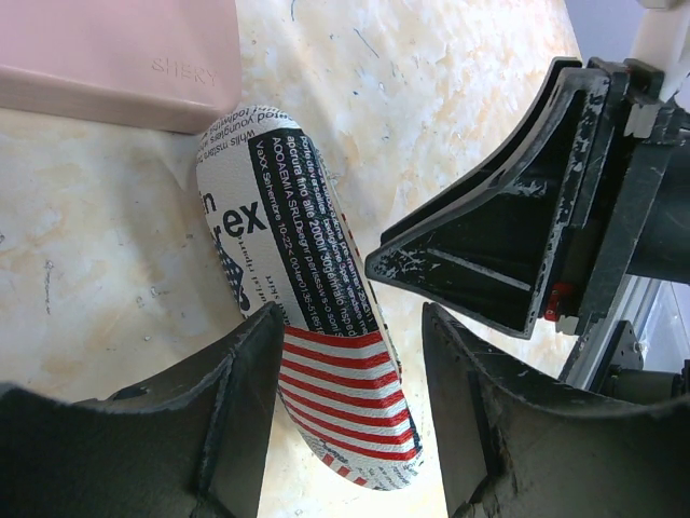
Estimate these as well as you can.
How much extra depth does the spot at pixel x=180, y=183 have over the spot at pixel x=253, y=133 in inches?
1.3
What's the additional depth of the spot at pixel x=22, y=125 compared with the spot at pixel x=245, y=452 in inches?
2.1
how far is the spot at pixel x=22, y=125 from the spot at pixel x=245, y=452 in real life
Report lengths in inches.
5.7
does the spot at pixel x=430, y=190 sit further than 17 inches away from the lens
No.
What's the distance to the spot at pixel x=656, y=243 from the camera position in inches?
5.7
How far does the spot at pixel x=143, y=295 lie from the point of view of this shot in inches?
6.8
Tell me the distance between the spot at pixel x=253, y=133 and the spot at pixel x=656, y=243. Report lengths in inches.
5.8
